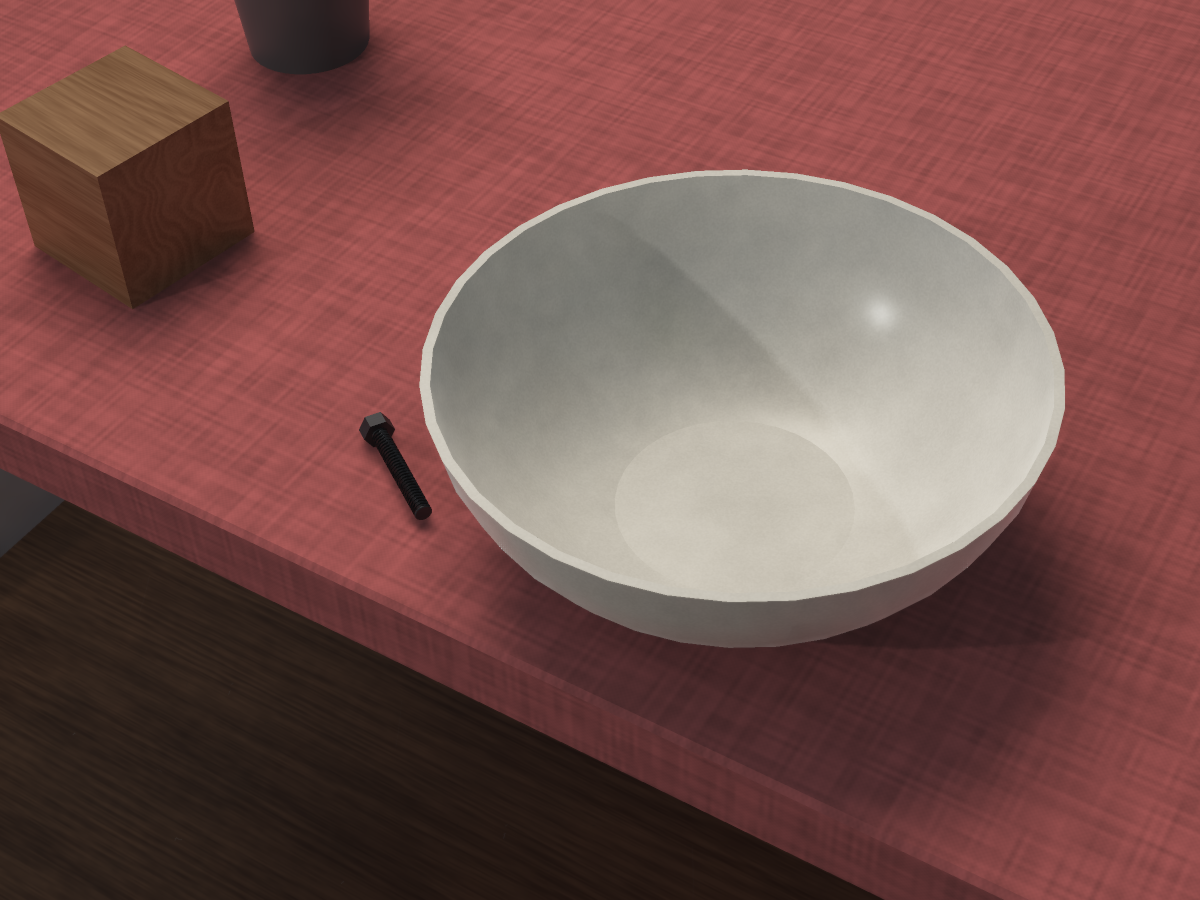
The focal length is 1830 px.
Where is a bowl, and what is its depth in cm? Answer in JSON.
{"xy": [741, 403], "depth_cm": 59.9}
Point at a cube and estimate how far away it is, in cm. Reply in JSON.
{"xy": [128, 174], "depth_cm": 62.0}
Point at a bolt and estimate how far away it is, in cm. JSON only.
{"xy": [382, 439], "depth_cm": 58.9}
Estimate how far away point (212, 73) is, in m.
0.758
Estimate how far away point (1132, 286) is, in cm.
64.5
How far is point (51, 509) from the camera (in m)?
1.519
